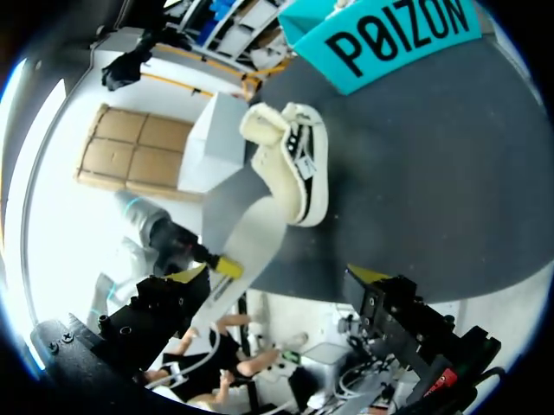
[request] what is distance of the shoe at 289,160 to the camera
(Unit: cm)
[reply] Approximately 27.5 cm.
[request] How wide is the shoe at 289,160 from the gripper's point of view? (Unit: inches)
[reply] Approximately 5.3 in.
